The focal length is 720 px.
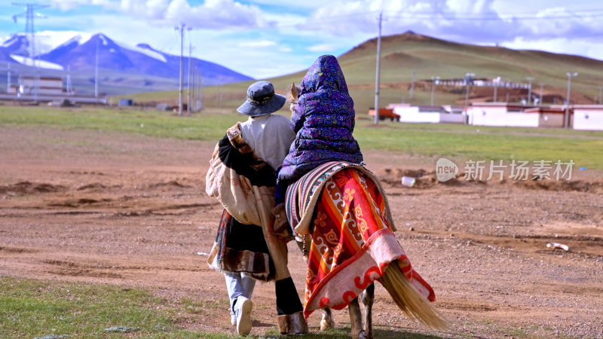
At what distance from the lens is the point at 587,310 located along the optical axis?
263 inches

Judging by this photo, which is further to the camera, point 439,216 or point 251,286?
point 439,216

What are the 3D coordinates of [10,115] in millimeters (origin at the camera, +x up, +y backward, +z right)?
(3084, -41000, -16630)

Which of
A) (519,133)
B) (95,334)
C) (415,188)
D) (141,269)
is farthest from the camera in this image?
(519,133)

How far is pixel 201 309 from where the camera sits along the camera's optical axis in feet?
20.5

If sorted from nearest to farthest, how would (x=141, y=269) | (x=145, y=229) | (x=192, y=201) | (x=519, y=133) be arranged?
(x=141, y=269)
(x=145, y=229)
(x=192, y=201)
(x=519, y=133)

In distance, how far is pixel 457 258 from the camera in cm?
926

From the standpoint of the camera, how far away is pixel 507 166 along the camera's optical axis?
2073 centimetres

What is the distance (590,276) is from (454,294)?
226 centimetres

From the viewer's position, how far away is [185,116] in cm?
6297

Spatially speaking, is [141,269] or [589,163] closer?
[141,269]

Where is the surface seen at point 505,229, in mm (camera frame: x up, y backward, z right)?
(-957, -11438, 3255)

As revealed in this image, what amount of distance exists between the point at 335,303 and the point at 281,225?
0.91 metres

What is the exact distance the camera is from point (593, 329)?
19.4 ft

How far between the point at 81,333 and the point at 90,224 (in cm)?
571

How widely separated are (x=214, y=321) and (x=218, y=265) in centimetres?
49

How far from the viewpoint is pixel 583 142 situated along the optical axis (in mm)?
37094

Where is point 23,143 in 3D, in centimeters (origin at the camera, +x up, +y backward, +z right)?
(82, -2269, -880)

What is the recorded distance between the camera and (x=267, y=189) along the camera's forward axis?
5.82 meters

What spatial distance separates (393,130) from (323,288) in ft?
133

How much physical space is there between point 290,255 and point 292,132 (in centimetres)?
363

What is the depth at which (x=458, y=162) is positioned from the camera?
2258 cm
